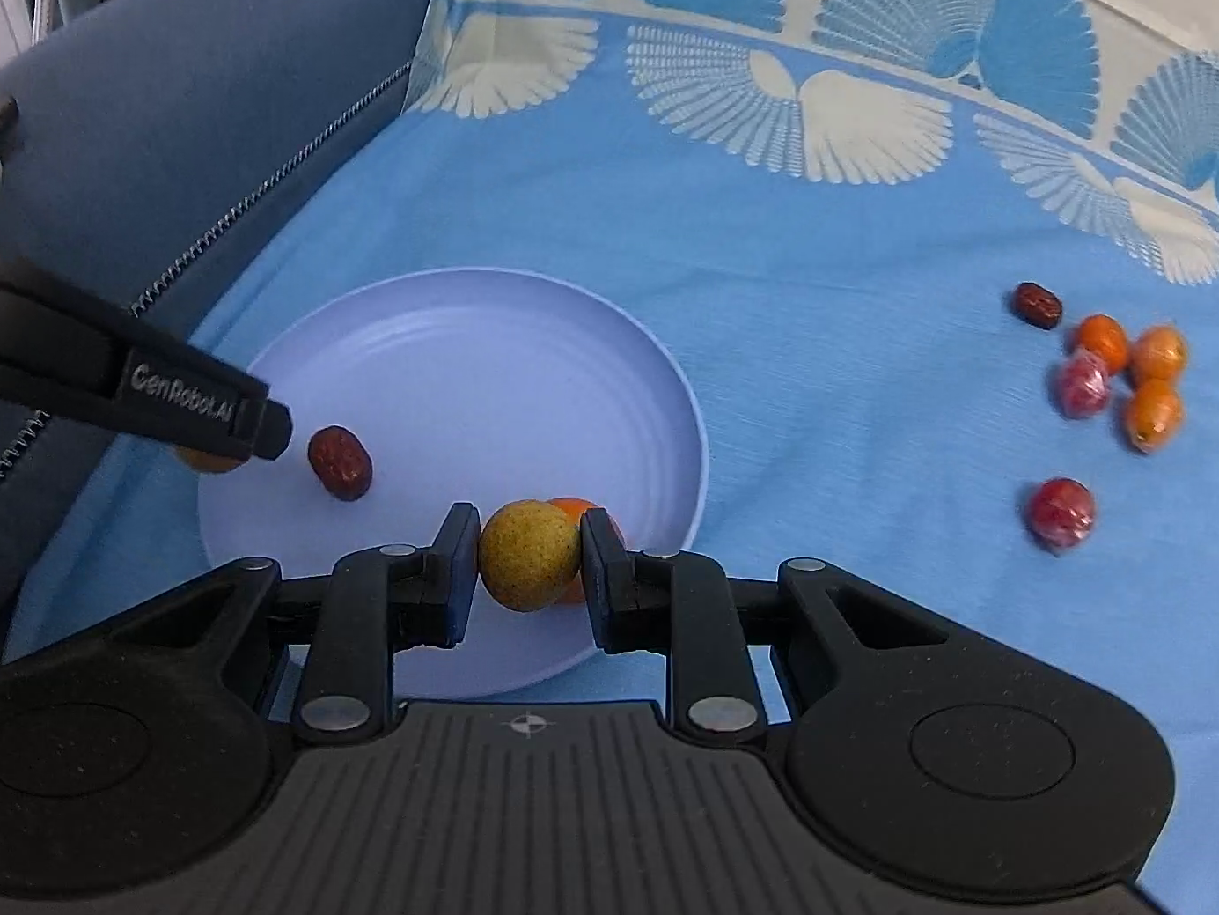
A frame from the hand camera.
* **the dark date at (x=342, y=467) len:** 0.03 m
